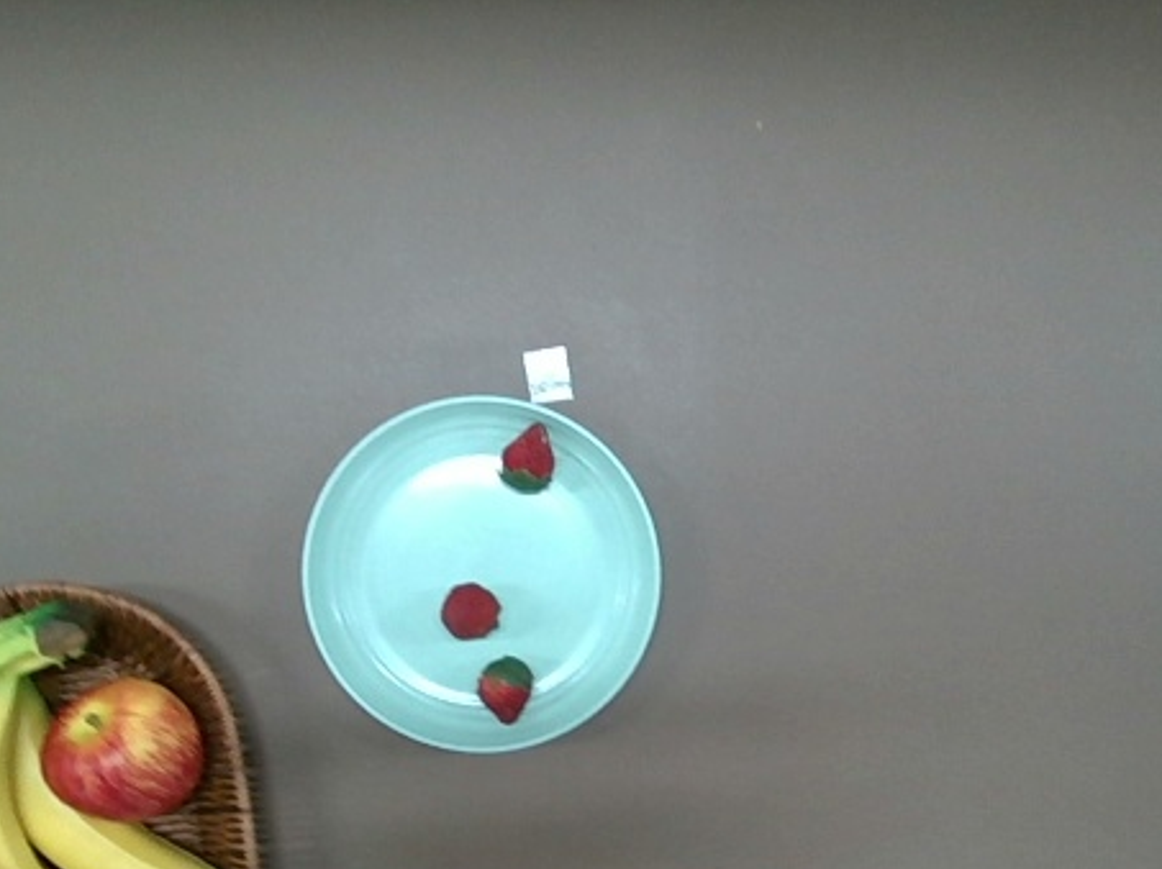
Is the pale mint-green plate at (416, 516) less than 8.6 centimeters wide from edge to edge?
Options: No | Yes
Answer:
No
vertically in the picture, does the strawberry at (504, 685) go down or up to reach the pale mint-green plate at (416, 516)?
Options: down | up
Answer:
up
